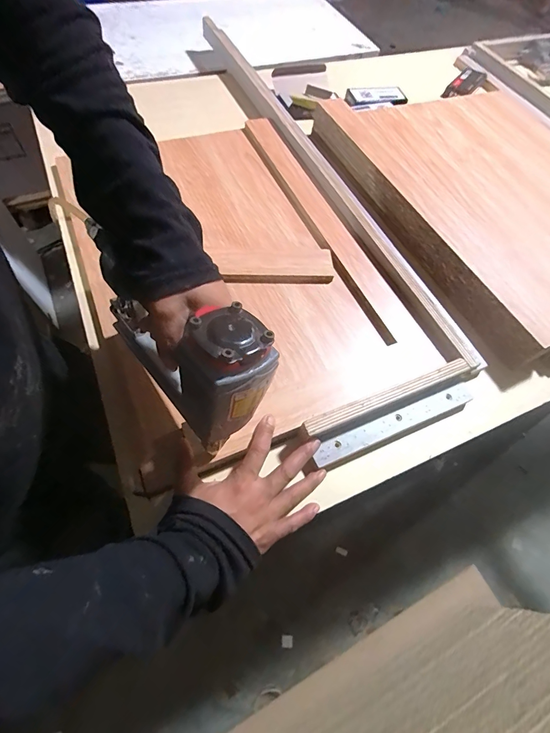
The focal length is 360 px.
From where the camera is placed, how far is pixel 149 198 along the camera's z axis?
265 millimetres

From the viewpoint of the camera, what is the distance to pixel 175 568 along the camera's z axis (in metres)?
0.278

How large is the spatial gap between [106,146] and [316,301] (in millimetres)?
312

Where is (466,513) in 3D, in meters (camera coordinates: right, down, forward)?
(0.633, 0.488, 1.194)

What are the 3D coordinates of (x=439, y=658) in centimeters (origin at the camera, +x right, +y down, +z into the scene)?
(32.6, 58.0, 71.6)

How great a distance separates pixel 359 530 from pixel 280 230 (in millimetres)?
996

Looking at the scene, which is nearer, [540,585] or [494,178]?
[494,178]

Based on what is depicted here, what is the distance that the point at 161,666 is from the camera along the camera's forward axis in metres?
0.922

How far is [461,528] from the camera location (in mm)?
1171

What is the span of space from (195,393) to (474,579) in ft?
3.319

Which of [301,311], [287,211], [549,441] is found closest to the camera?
[301,311]

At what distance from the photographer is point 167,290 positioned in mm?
264

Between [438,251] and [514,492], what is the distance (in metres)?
1.066

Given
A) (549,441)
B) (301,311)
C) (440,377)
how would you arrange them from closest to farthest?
(440,377), (301,311), (549,441)

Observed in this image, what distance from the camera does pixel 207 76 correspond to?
780 millimetres

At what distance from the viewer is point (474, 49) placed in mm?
862

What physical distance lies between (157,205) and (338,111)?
1.776ft

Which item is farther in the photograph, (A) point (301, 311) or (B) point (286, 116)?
(B) point (286, 116)

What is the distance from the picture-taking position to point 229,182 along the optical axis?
0.609 metres

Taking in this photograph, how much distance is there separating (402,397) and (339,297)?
173 millimetres

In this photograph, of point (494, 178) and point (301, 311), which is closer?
point (301, 311)

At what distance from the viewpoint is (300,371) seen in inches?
17.66

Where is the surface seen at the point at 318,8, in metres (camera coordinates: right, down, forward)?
(0.123, -1.007, 1.016)
